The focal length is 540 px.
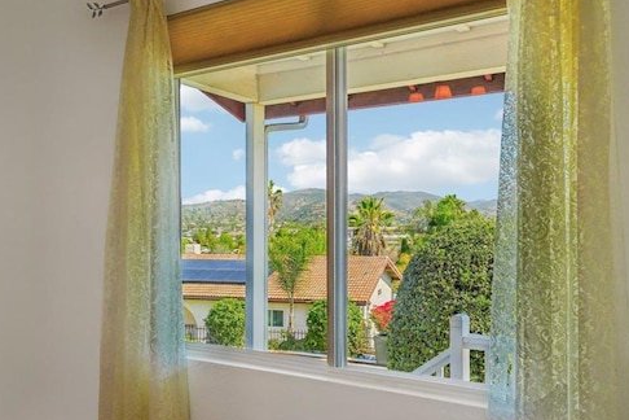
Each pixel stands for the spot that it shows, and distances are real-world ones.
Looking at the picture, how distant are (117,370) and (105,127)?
1.27 m

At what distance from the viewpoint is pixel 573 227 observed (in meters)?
1.58

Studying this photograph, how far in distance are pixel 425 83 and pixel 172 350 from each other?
161 centimetres

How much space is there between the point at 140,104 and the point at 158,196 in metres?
0.43

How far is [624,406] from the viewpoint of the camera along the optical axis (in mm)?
1513

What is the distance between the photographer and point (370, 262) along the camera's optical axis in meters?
2.19

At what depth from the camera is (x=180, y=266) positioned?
2528 millimetres

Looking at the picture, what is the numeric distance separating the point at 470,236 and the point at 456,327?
1.13ft

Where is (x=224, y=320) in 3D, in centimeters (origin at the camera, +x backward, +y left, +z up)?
(-261, 43, -54)

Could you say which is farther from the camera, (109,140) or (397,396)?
(109,140)

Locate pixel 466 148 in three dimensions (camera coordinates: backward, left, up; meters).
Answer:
(-2.02, -0.57, 0.23)

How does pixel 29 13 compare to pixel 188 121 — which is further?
pixel 29 13

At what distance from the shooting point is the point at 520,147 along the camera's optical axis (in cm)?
163

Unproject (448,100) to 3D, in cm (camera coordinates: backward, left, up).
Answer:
(-205, -51, 41)

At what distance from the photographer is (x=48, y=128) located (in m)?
3.23

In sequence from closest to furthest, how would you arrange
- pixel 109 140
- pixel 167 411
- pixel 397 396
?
pixel 397 396 → pixel 167 411 → pixel 109 140

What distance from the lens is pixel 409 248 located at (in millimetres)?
2109

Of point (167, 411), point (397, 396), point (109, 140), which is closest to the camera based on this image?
point (397, 396)

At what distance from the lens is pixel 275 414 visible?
228 cm

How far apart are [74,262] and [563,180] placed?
102 inches

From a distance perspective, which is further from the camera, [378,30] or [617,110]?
[378,30]

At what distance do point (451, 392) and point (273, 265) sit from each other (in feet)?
3.17

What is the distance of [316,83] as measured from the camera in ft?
7.78
